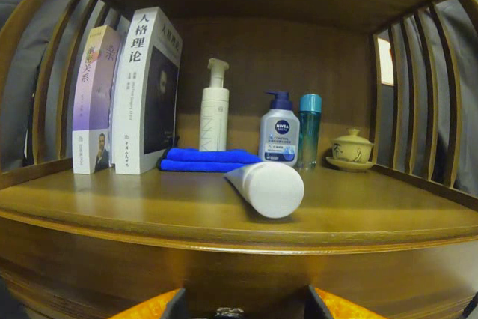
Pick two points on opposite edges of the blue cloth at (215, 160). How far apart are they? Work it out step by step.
True size ≈ 12.9 cm
Edge pixels: (162, 159), (259, 161)
Size in the image = sqrt((259 - 162)^2 + (161 - 159)^2) = 97 px
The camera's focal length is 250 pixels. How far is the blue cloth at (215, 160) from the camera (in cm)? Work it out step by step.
Depth = focal length * true size / size in the image = 250 * 12.9 / 97 = 33.2 cm
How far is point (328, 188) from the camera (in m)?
0.26
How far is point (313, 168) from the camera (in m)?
0.39
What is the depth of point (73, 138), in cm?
24.4
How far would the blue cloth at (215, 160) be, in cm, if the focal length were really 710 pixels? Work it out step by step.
Depth = focal length * true size / size in the image = 710 * 12.9 / 97 = 94.4 cm
